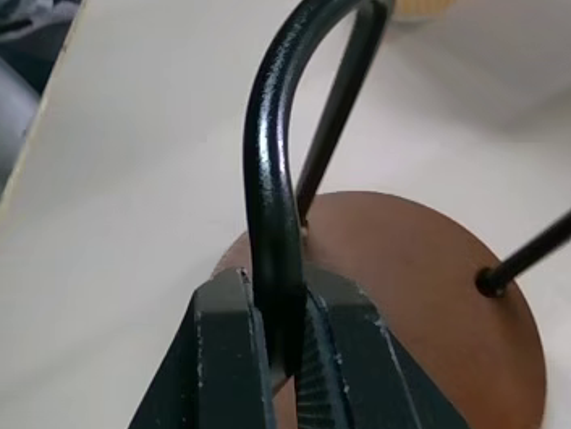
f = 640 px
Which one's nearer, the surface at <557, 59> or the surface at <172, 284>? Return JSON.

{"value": "surface at <172, 284>"}

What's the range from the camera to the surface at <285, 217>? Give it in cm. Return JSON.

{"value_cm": 8.6}

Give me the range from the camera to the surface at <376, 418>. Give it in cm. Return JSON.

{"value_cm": 6.6}

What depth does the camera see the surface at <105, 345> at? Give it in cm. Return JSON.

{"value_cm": 19.7}

